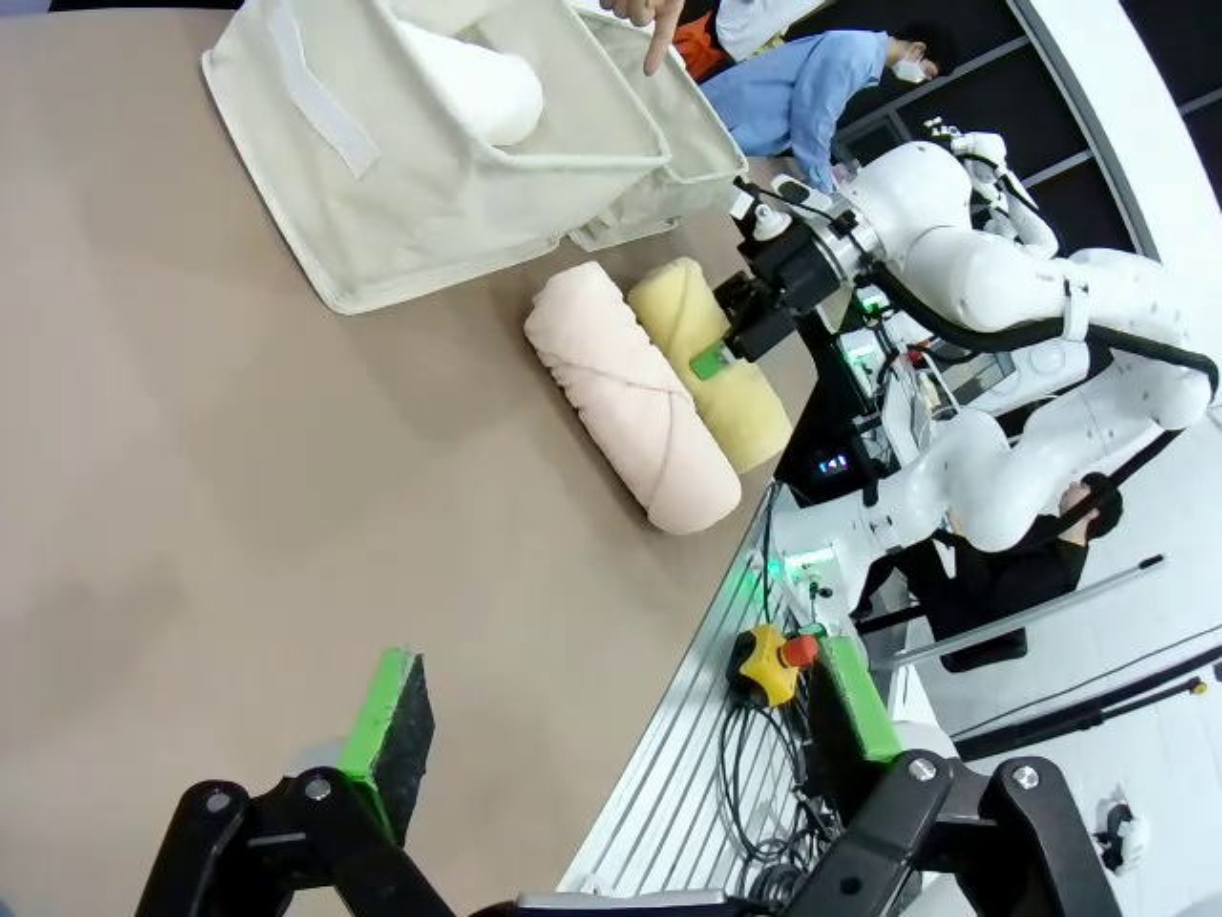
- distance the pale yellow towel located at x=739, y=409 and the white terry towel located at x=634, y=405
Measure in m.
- I'd say 0.199 m.
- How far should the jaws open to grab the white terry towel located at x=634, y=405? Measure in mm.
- 78 mm wide.
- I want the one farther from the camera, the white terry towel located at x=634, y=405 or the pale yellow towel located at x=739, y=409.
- My answer is the pale yellow towel.
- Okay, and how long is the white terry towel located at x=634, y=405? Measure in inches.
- Approximately 8.3 in.
